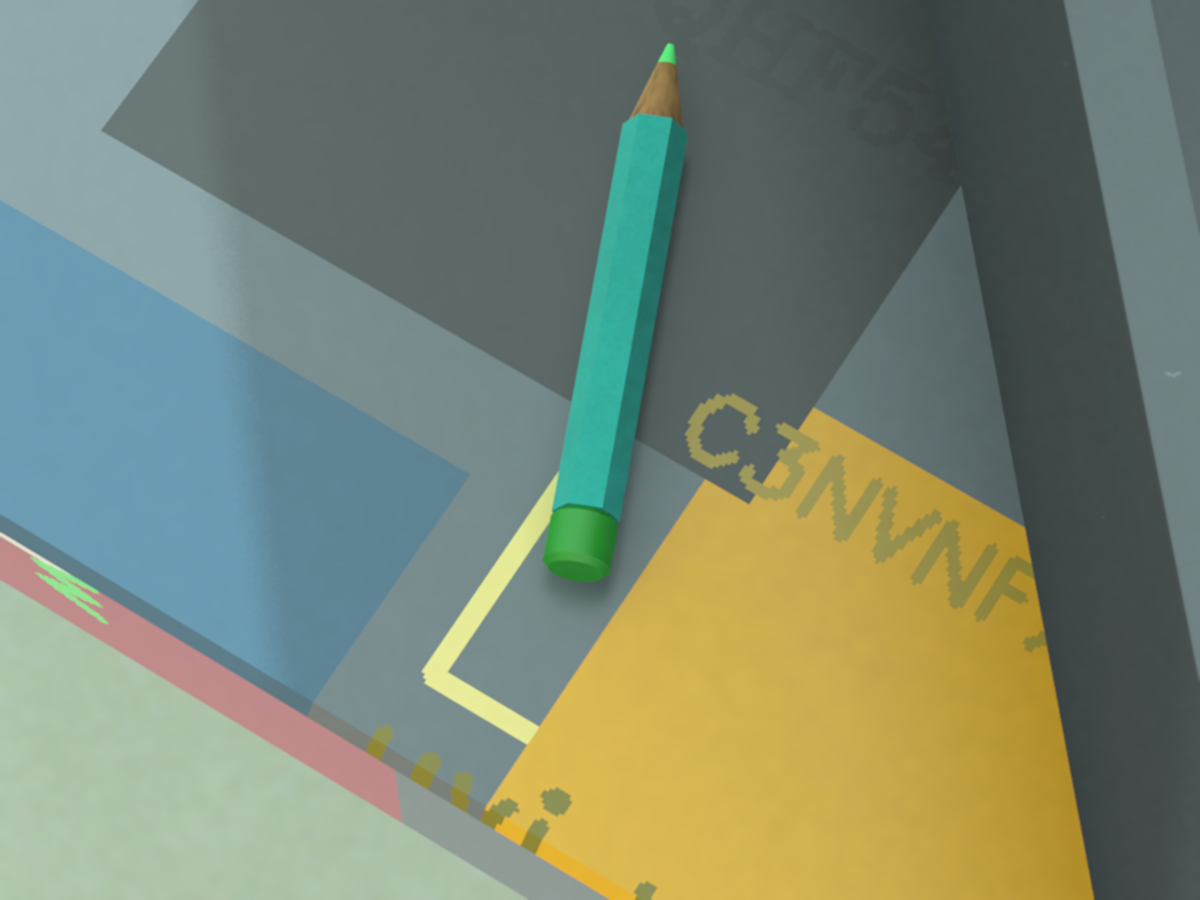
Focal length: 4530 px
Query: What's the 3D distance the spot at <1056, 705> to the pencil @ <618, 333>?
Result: 0.088 meters
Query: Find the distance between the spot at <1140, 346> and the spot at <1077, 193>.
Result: 0.036 meters
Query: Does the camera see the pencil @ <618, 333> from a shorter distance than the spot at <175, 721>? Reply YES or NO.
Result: YES
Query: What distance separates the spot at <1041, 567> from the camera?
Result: 0.684 meters
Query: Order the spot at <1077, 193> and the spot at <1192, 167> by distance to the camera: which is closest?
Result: the spot at <1077, 193>
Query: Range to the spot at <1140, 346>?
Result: 0.577 meters
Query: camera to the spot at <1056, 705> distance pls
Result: 0.686 meters
